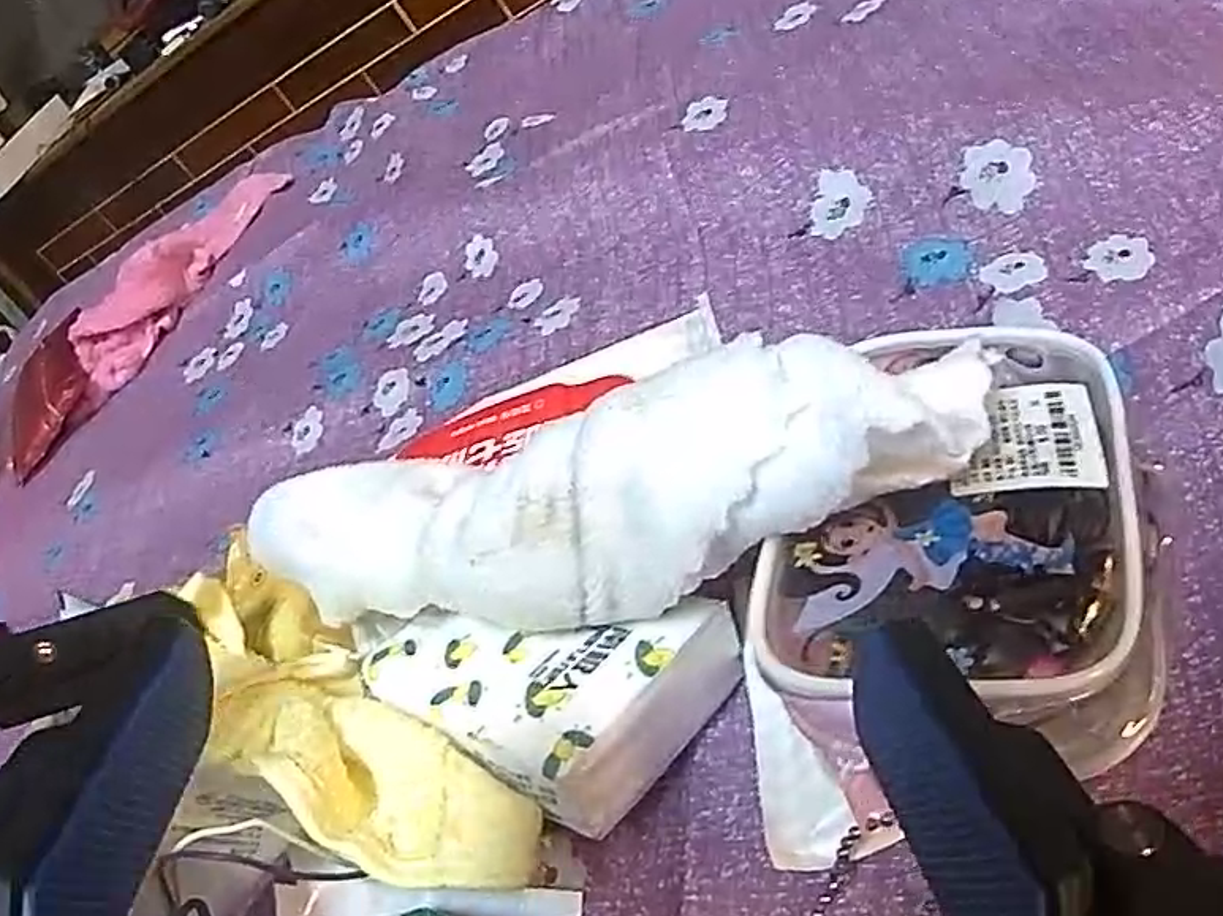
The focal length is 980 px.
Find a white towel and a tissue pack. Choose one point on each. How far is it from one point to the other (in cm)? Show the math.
White towel: pixel (619, 486), depth ≈ 17.4 cm
Tissue pack: pixel (571, 707), depth ≈ 17.9 cm
Difference in the image plane ≈ 4.5 cm
Depth difference = 17.9 − 17.4 = 0.5 cm
Distance = √(difference in the image plane² + depth difference²) = √(4.5² + 0.5²) = 4.5 cm
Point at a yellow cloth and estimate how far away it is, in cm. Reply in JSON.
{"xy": [366, 771], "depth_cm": 18.3}
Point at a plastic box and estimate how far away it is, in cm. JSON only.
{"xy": [999, 565], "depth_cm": 14.1}
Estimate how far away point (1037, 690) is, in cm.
12.1
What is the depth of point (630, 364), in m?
0.250
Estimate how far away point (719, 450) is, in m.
0.163
